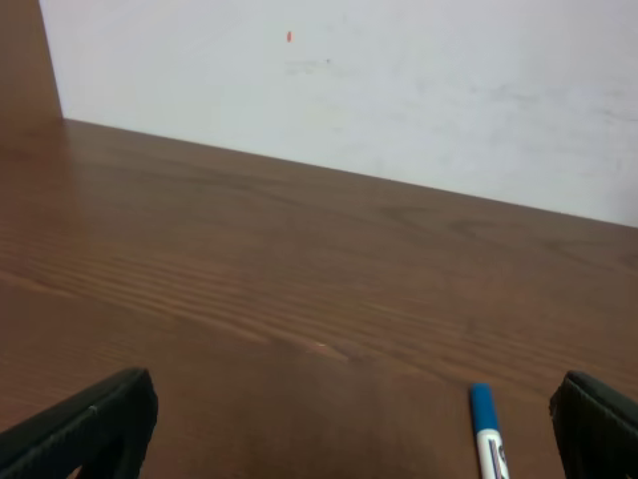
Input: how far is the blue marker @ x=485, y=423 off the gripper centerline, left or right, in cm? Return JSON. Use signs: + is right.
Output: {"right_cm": 8.6}
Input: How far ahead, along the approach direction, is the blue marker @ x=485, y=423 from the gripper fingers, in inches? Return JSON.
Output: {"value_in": 4.9}
